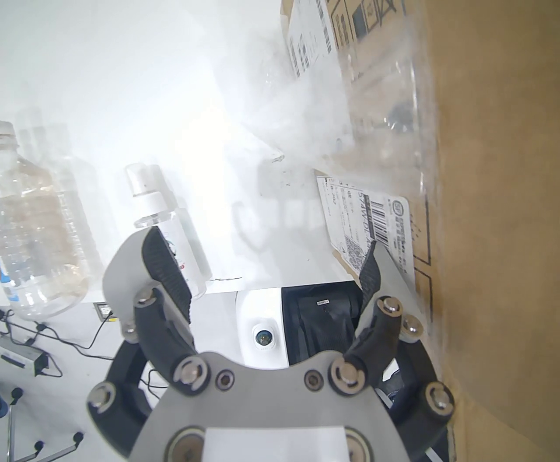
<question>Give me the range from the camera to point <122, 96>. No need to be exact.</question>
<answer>183 mm</answer>
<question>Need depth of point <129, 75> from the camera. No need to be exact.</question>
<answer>178 mm</answer>
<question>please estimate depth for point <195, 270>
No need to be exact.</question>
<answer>215 mm</answer>
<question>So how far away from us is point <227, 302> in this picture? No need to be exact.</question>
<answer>937 mm</answer>
